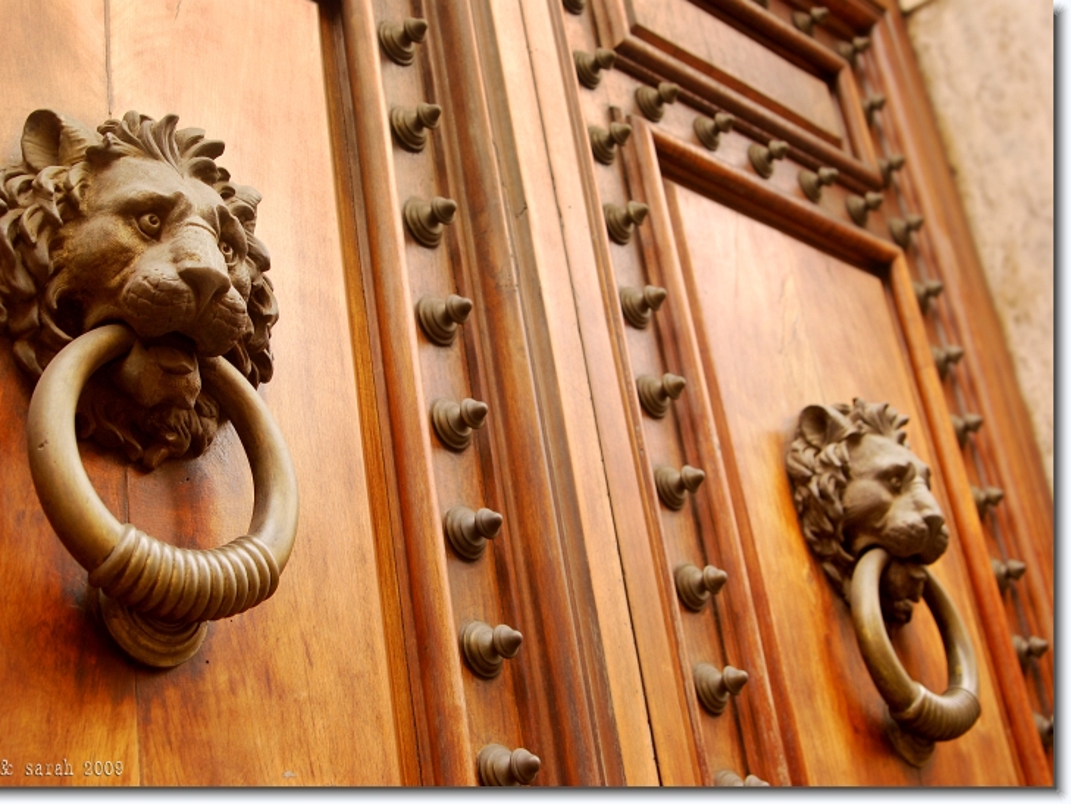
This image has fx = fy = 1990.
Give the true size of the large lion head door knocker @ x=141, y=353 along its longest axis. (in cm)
27.0 cm
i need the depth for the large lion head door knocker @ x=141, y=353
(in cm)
102.4 cm
